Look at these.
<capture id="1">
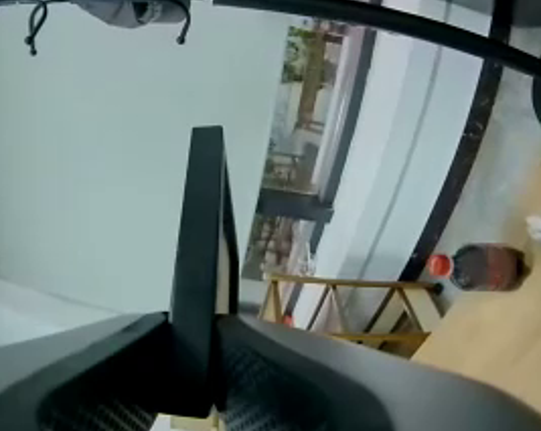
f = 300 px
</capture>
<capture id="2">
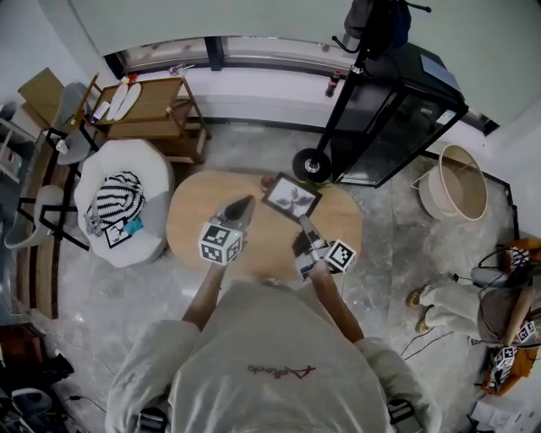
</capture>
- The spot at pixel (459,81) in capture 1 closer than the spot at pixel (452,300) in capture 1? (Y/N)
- Y
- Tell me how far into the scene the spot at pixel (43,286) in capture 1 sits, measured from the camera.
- approximately 1.57 m
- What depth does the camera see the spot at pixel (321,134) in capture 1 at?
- approximately 1.33 m
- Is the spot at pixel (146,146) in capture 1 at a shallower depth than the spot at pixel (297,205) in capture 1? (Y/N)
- Y
